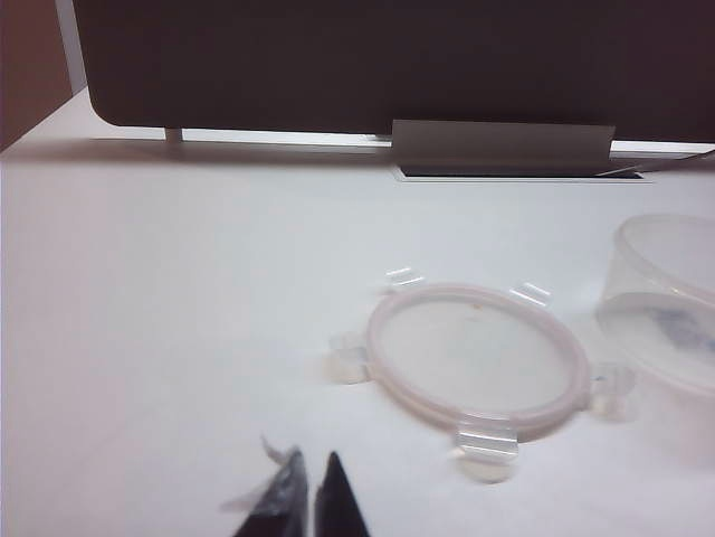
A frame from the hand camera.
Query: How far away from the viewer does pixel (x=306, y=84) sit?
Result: 72.2cm.
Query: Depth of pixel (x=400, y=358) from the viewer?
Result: 35.8cm.
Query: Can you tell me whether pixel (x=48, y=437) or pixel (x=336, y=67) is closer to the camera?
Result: Pixel (x=48, y=437).
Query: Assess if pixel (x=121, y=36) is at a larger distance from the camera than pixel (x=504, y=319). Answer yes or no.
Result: Yes.
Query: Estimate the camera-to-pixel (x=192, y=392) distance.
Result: 32.0cm.
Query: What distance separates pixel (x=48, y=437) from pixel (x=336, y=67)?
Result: 59.0cm.
